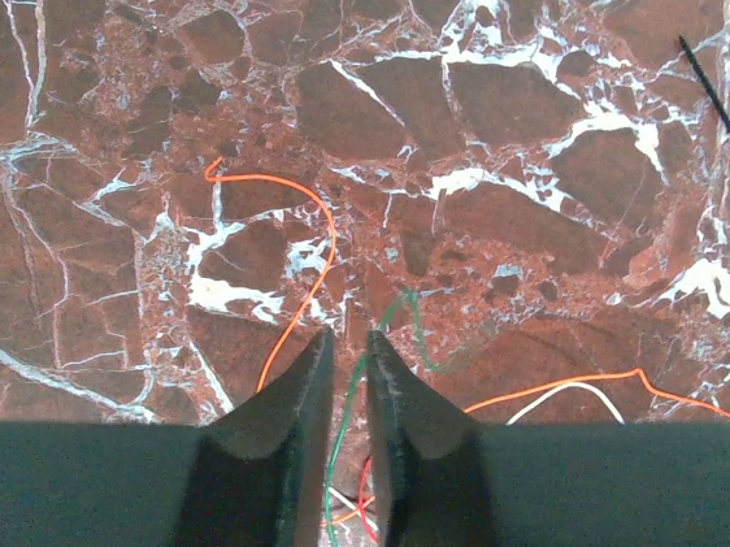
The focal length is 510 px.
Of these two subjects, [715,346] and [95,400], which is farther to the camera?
[715,346]

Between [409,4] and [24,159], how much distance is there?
238mm

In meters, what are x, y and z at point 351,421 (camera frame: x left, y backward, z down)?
(0.008, -0.279, 0.081)

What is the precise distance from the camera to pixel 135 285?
26.8 centimetres

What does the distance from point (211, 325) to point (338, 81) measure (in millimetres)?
158

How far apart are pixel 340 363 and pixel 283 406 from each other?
0.636ft

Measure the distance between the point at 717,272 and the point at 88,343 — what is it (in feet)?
1.232

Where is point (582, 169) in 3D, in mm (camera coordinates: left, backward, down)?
(-134, -317, -64)

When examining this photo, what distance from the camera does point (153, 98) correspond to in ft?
0.915

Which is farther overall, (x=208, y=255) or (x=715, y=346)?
(x=715, y=346)

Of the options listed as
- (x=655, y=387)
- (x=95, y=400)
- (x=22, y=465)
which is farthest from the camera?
(x=655, y=387)

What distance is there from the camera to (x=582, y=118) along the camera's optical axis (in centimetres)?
32.0

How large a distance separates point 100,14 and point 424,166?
202 millimetres

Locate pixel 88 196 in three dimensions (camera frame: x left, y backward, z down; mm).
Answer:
(149, -268, -41)

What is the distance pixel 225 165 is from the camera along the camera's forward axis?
282mm

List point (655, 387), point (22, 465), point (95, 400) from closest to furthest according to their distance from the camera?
point (22, 465) < point (95, 400) < point (655, 387)

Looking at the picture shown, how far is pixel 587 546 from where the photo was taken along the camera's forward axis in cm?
3.0

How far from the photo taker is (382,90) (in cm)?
30.1

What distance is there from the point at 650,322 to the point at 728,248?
0.245 feet

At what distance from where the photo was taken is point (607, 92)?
1.066ft

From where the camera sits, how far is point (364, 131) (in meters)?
0.297

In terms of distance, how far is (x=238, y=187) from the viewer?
282 millimetres

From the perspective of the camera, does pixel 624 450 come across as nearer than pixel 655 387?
Yes
